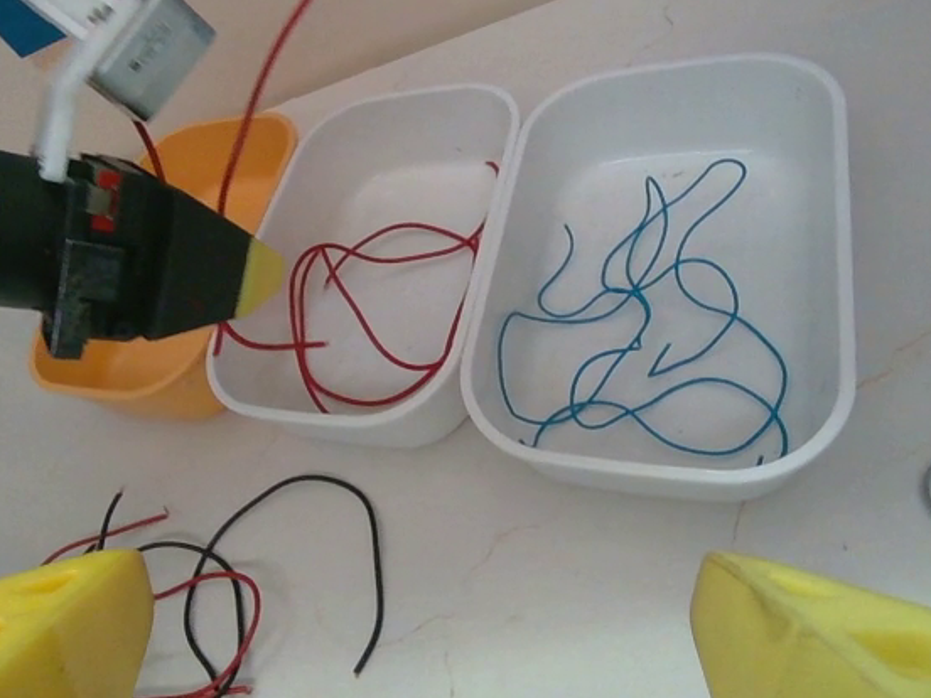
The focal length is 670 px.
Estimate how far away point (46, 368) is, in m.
0.458
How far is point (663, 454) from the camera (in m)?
0.326
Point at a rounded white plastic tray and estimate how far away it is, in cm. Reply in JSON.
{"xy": [661, 122], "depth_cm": 39.8}
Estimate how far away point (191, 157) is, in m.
0.553
